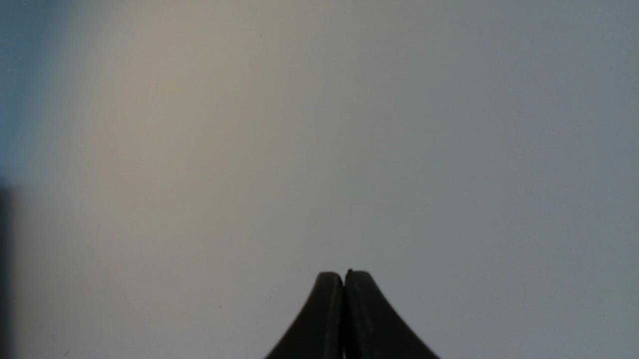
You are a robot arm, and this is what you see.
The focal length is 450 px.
1. camera to the point at column 403, row 340 distance pls
I need it in inches. Reply in plain English.
Measured from the camera, the point at column 403, row 340 is 3.1 in away.
2. camera to the point at column 374, row 316 distance pls
I need it in inches. Reply in plain English.
Measured from the camera, the point at column 374, row 316 is 3.5 in away.
3. camera to the point at column 317, row 339 distance pls
I need it in inches. Reply in plain English.
Measured from the camera, the point at column 317, row 339 is 3.1 in away.
